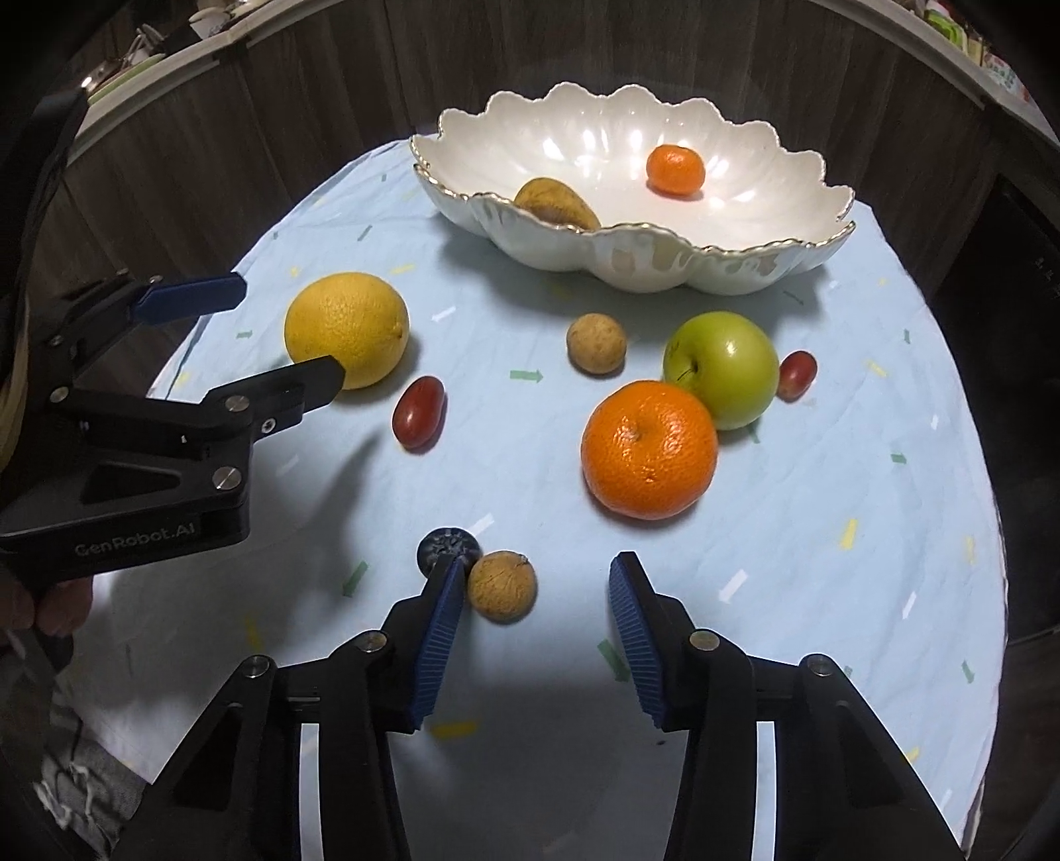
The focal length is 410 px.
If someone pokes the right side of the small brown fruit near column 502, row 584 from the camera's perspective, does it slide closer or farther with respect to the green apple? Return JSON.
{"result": "farther"}
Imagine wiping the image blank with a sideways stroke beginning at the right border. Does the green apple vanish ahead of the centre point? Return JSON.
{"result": "yes"}
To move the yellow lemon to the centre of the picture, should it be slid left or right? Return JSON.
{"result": "right"}
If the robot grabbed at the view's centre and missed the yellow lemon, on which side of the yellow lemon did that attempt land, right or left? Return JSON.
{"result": "right"}
